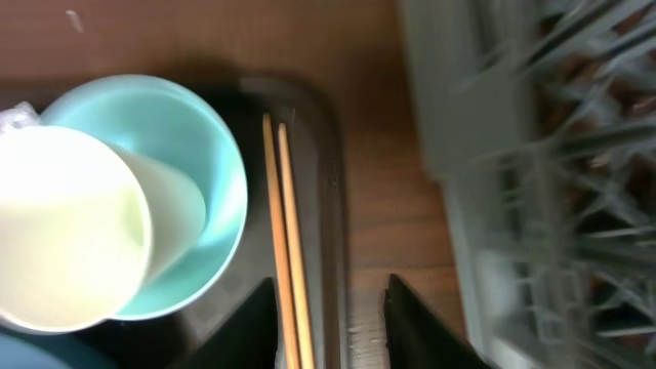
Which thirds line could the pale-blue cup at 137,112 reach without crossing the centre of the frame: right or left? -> left
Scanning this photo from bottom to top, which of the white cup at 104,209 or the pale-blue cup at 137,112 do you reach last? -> the pale-blue cup
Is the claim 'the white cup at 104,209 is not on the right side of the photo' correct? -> yes
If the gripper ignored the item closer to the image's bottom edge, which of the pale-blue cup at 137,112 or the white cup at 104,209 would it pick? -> the pale-blue cup
